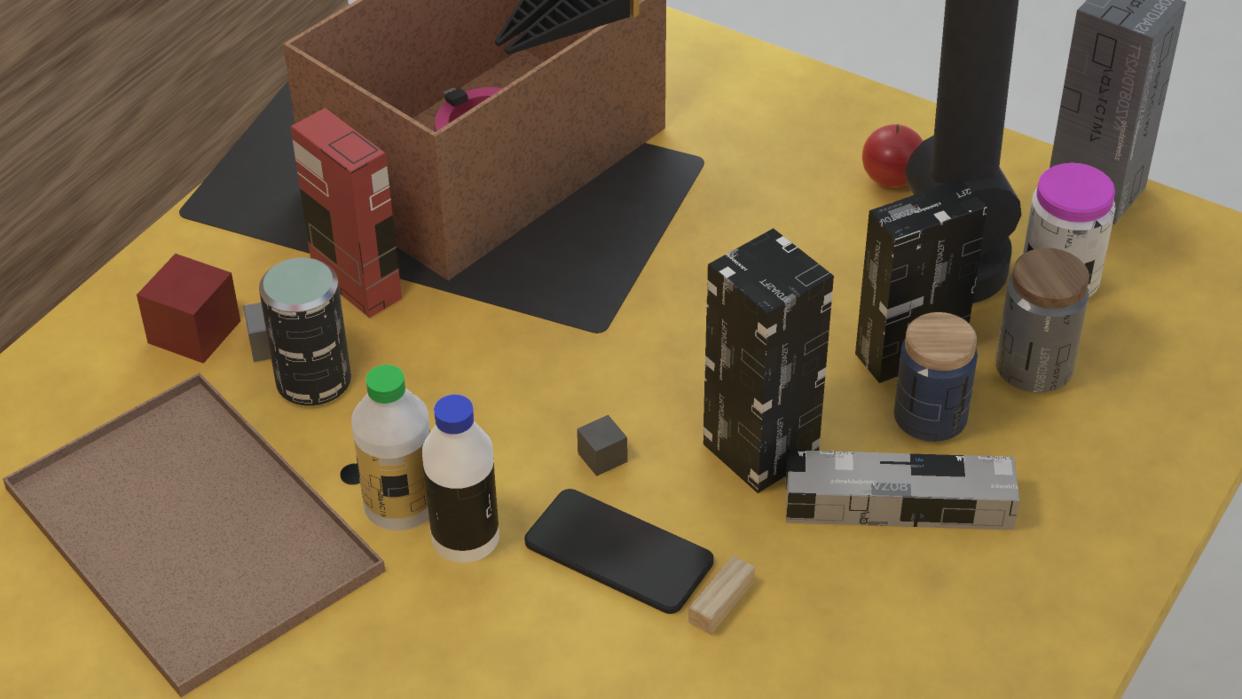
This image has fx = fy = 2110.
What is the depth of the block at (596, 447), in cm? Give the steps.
Physical size ≈ 4.4 cm
Opposite edges: (579, 455), (625, 434)
Apparent size = √((625 − 579)² + (455 − 434)²) = 51 px
Depth = focal length × physical size ÷ apparent size = 2110 × 4.4 ÷ 51 = 182.0 cm
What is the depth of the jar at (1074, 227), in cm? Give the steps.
Physical size ≈ 7.1 cm
Opposite edges: (1029, 218), (1109, 235)
Apparent size = √((1109 − 1029)² + (235 − 218)²) = 82 px
Depth = focal length × physical size ÷ apparent size = 2110 × 7.1 ÷ 82 = 182.7 cm
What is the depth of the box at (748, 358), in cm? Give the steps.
Physical size ≈ 9.7 cm
Opposite edges: (706, 355), (825, 365)
Apparent size = √((825 − 706)² + (365 − 355)²) = 119 px
Depth = focal length × physical size ÷ apparent size = 2110 × 9.7 ÷ 119 = 172.0 cm
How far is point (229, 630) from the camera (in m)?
1.66
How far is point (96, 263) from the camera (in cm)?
231.7
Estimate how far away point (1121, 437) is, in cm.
180.0
